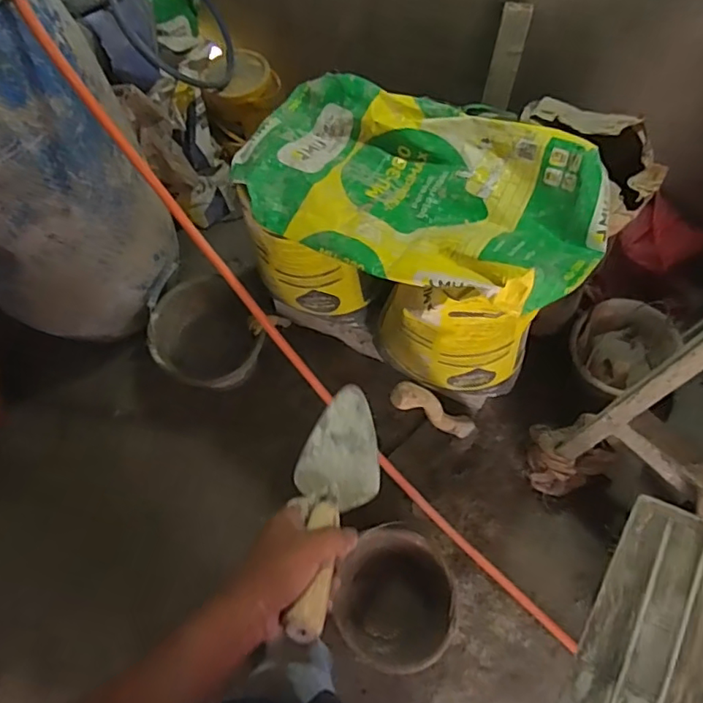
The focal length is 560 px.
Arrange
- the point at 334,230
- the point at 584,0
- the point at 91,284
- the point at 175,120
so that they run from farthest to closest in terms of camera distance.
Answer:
the point at 175,120, the point at 91,284, the point at 584,0, the point at 334,230

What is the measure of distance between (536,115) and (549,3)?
241 mm

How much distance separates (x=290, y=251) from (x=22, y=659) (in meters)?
1.113

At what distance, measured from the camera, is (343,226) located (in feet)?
3.009

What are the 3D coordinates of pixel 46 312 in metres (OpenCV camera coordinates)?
(-0.696, -0.093, 1.250)

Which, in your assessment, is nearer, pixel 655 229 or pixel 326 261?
pixel 326 261

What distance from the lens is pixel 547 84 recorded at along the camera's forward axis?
119.7cm

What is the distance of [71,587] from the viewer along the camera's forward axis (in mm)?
1414

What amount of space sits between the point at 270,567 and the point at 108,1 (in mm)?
1285

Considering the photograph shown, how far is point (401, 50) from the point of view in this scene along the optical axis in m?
1.279

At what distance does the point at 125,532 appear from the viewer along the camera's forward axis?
1469 millimetres

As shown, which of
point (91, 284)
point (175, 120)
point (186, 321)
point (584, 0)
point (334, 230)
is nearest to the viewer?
point (334, 230)

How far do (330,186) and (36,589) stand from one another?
121.8 cm

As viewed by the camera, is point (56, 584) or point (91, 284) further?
point (56, 584)

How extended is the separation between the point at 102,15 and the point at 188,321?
0.773 m

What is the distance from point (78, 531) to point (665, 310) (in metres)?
1.552

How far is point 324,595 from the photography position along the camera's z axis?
492 millimetres

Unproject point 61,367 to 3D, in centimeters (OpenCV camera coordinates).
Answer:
(-82.4, 4.1, 157.2)

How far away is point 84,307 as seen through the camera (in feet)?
4.232

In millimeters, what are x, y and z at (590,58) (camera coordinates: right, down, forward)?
(497, -616, 1127)

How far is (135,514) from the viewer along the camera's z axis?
1.489m

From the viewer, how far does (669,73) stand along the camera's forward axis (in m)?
1.094

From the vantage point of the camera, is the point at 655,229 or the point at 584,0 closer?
the point at 584,0
